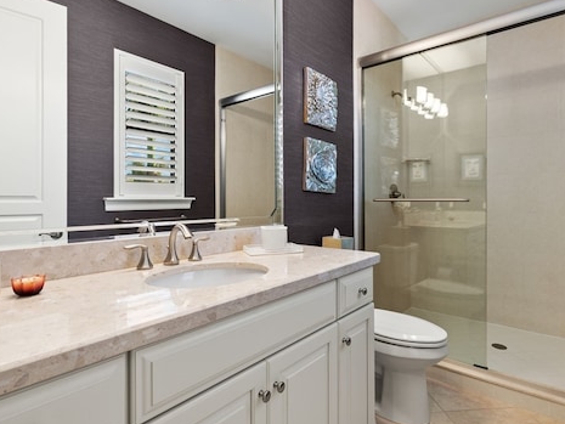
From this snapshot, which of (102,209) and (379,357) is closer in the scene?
(102,209)

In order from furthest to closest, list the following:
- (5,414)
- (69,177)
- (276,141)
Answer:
(276,141), (69,177), (5,414)

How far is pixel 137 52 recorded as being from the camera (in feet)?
3.73

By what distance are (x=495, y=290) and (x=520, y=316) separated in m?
0.24

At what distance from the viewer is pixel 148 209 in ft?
3.92

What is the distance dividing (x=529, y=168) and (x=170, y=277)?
9.04 ft

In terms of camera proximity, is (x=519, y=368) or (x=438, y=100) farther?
(x=438, y=100)

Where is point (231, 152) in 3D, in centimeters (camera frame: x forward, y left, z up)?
(148, 23, 27)

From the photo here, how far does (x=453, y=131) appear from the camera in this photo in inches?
93.5

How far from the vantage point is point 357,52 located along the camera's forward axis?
7.75 feet

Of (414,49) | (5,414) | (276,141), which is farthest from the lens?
(414,49)

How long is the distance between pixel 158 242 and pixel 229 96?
70cm

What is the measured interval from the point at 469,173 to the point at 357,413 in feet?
5.88

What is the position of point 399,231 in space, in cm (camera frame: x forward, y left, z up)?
(260, -94, -15)

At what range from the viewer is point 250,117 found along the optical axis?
1.57 metres

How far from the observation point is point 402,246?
262 centimetres

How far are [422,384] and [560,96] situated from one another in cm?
235

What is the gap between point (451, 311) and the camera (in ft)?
7.93

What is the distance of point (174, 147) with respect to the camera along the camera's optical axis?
4.15 feet

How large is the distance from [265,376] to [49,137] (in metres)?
0.89

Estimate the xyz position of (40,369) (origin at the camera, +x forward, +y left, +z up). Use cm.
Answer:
(50, 35, -23)

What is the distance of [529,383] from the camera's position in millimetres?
1749

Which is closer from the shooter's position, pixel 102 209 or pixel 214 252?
pixel 102 209
